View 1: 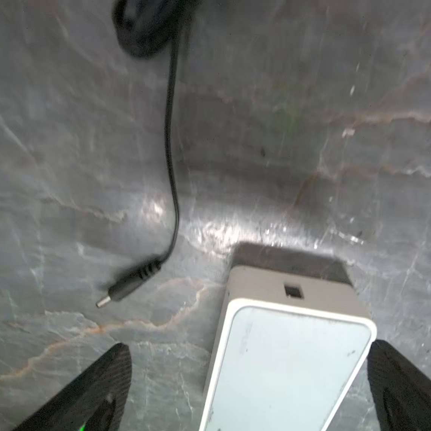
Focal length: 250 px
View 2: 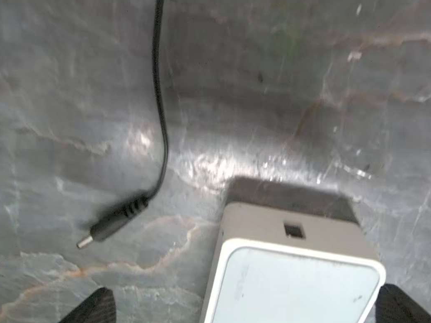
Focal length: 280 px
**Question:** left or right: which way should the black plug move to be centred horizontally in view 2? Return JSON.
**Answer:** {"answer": "right"}

